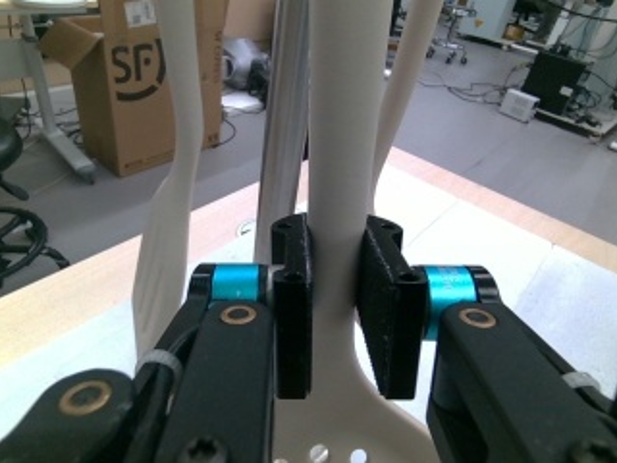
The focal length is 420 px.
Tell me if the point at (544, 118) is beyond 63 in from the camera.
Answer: Yes
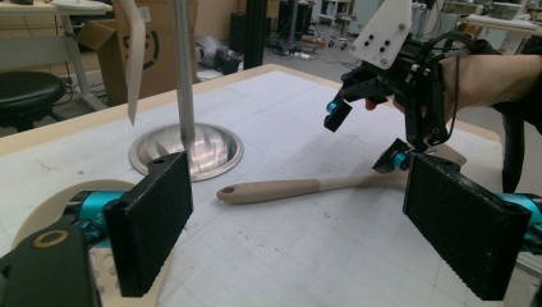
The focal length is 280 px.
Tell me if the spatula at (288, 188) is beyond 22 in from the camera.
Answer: No
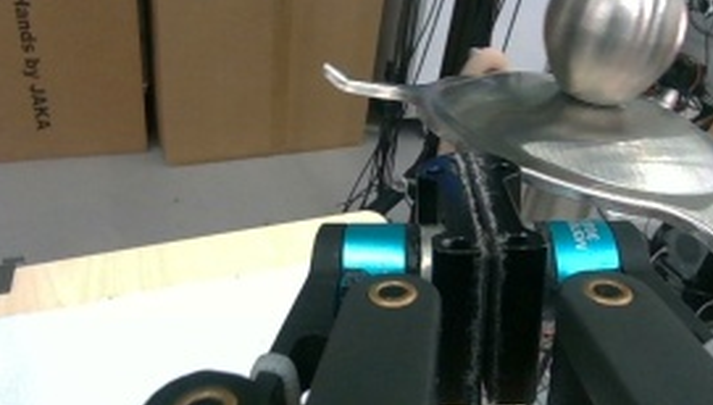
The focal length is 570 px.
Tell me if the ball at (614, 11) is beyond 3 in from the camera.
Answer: Yes
